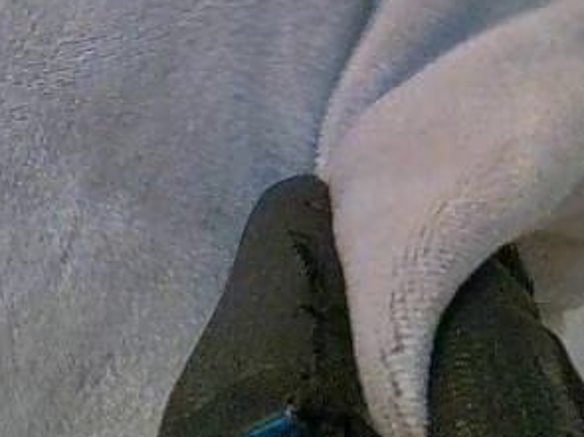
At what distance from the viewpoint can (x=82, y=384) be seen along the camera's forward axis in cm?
9.3

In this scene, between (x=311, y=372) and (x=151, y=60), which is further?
(x=151, y=60)

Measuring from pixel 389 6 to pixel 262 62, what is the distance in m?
0.018

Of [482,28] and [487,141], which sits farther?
[482,28]

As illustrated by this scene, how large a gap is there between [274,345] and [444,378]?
0.014 metres

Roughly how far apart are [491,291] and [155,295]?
0.043m

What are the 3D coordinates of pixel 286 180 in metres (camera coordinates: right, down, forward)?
(-0.001, -0.004, 0.092)

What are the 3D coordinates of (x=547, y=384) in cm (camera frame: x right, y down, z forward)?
(2.0, 1.3, 6.4)

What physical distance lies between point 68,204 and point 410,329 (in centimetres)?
5.1

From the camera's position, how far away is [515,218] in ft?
0.236

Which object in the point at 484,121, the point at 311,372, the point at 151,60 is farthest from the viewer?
the point at 151,60

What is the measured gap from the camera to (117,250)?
9.9 centimetres

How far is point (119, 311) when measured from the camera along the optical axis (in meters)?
0.096

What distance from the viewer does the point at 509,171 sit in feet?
0.247

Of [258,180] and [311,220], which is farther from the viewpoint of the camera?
[258,180]

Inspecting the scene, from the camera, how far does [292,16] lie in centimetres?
10.6

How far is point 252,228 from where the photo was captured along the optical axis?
0.268 ft

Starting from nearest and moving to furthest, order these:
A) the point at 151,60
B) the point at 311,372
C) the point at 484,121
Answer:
the point at 311,372 < the point at 484,121 < the point at 151,60

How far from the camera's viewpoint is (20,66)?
10.4cm

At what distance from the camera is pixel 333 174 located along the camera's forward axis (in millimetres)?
92

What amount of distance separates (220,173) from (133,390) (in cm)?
2.8

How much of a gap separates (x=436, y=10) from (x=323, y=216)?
1.44 inches

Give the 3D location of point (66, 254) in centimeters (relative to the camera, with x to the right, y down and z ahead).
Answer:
(-2.7, 0.4, 9.8)
